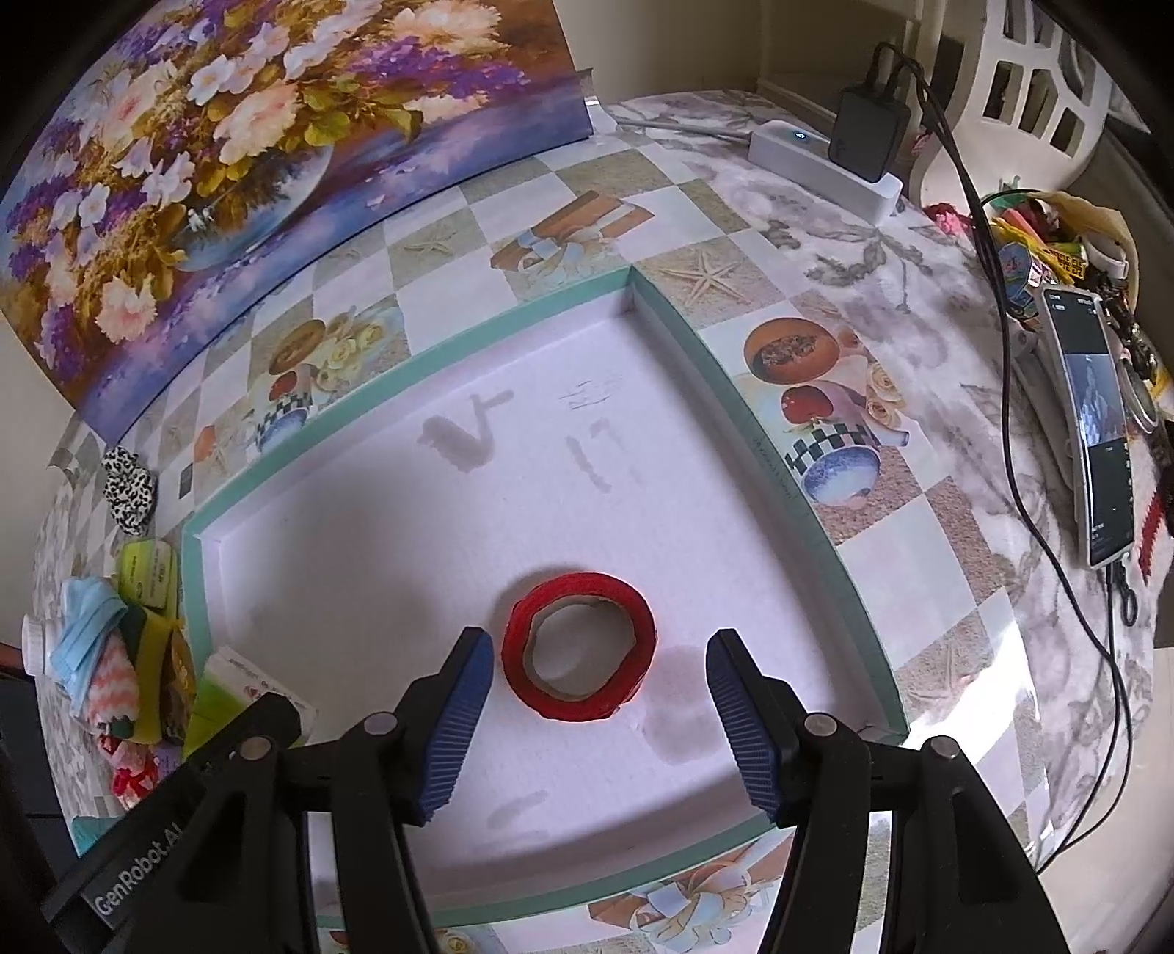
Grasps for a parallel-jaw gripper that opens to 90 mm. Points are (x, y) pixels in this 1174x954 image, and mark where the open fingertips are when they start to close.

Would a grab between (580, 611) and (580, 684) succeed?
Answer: No

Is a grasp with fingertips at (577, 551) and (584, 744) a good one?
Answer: Yes

